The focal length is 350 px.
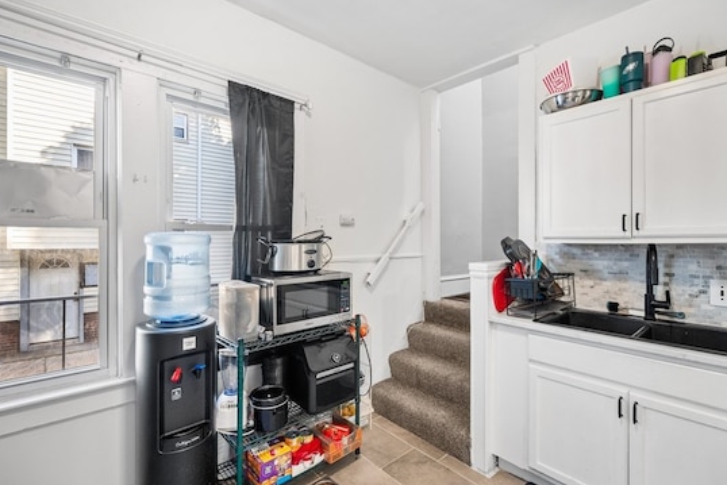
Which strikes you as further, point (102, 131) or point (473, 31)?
point (473, 31)

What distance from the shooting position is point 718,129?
1483mm

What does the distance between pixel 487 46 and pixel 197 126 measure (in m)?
1.99

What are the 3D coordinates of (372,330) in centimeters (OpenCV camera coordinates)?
(7, 69, 275)

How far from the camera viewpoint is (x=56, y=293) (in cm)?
163

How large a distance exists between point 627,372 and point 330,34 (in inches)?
99.7

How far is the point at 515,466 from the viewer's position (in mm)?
1955

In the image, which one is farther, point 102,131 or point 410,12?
point 410,12

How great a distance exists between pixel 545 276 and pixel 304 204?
1.52 m

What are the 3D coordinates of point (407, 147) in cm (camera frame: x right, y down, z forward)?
(39, -83, 307)

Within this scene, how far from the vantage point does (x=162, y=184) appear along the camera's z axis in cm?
180

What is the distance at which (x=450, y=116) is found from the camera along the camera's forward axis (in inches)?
145

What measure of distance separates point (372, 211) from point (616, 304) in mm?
1706

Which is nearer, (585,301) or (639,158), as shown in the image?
(639,158)

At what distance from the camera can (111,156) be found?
65.9 inches

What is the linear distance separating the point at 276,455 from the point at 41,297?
131 centimetres

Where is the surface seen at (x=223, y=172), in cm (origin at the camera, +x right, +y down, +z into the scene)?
(-83, -42, 208)

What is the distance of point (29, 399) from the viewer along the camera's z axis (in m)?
1.44

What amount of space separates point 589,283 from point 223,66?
2530 mm

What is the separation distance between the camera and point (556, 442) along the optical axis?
173cm

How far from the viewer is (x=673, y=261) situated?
6.05 ft
